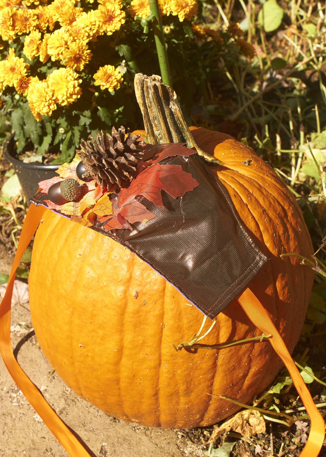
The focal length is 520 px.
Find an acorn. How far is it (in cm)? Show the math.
Position in the image: (64, 191)
Edge pixels: (48, 197), (83, 184)
Apparent size = sqrt((83 - 48)^2 + (197 - 184)^2) = 37 px
Physical size ≈ 3.3 cm
Depth = focal length * physical size / apparent size = 520 * 3.3 / 37 = 46.4 cm
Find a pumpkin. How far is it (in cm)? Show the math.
Position in the image: (152, 315)
Edge pixels: (54, 367), (309, 237)
Apparent size = sqrt((309 - 54)^2 + (367 - 237)^2) = 286 px
Physical size ≈ 25.6 cm
Depth = focal length * physical size / apparent size = 520 * 25.6 / 286 = 46.5 cm
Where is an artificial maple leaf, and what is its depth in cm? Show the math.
Position in the image: (150, 193)
Edge pixels: (104, 226), (184, 172)
Apparent size = sqrt((184 - 104)^2 + (226 - 172)^2) = 97 px
Physical size ≈ 8.0 cm
Depth = focal length * physical size / apparent size = 520 * 8.0 / 97 = 42.9 cm
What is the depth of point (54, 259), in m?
0.478
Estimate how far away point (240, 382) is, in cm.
47.4
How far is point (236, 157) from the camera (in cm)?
50.7
